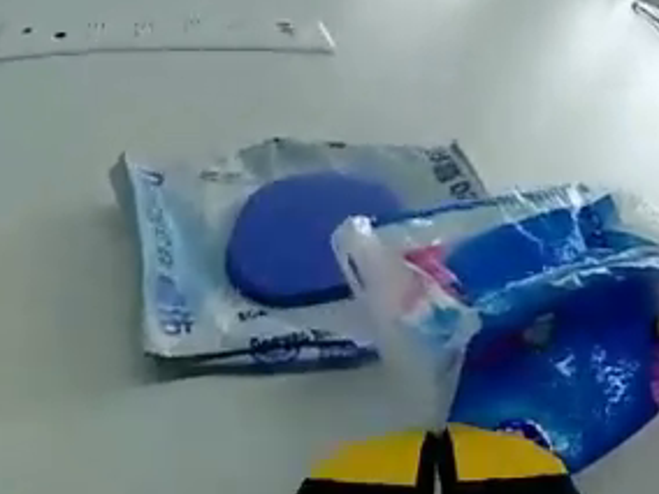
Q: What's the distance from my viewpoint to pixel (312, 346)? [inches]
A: 9 inches
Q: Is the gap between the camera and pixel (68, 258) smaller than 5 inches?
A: no
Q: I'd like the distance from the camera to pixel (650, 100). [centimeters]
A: 58 centimeters
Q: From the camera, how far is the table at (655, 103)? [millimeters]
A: 578 millimeters
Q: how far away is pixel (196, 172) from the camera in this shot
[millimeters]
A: 253 millimeters
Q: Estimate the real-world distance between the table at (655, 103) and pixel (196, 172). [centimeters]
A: 66 centimeters
